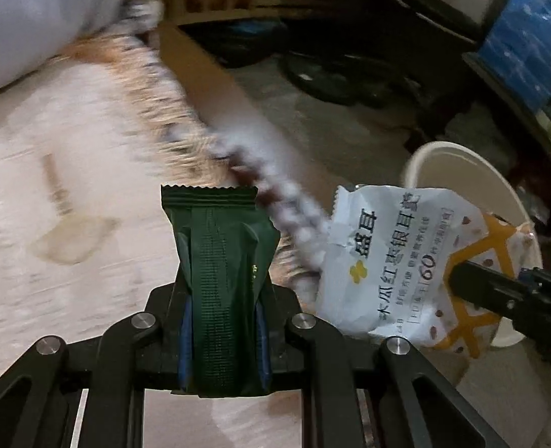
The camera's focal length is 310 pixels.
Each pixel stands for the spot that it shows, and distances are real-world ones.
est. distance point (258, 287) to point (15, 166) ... 241 mm
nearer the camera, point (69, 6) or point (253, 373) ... point (253, 373)
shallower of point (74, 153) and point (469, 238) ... point (469, 238)
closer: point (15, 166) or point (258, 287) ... point (258, 287)
